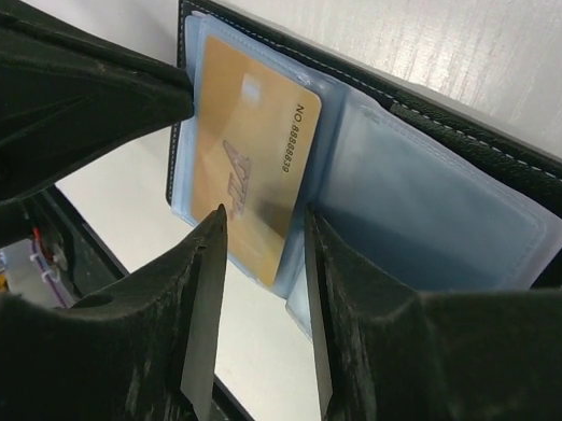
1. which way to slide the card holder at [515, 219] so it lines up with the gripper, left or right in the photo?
left
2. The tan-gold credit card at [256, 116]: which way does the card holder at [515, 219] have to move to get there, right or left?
left
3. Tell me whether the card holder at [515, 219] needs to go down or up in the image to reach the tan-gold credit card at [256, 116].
up
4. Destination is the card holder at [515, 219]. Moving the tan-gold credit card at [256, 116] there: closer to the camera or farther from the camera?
closer
